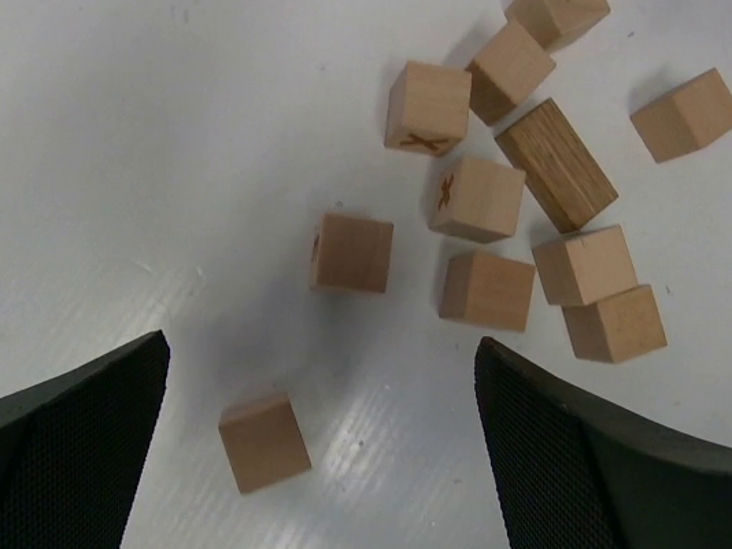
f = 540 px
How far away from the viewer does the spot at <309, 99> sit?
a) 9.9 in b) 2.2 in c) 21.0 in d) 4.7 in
a)
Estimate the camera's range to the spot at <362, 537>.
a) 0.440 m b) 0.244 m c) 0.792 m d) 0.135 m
b)
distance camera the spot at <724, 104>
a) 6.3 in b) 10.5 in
b)
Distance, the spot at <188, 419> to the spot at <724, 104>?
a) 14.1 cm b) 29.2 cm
b)
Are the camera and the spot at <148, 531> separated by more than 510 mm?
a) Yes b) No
b)
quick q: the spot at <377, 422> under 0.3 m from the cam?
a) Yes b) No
a)
